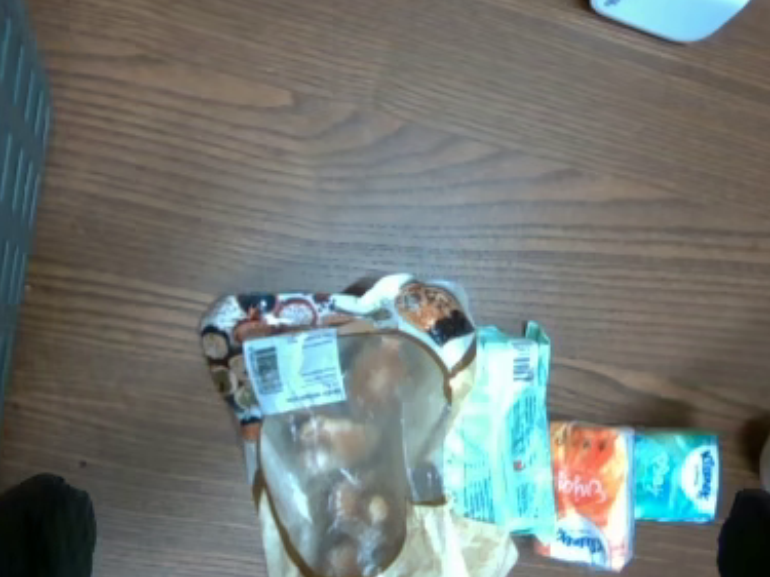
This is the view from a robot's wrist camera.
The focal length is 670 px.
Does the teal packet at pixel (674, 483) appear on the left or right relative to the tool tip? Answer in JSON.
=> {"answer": "right"}
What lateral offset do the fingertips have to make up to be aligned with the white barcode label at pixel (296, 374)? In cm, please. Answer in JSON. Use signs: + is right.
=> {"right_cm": -5.2}
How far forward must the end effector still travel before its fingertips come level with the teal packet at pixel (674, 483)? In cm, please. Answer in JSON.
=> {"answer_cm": 23.5}
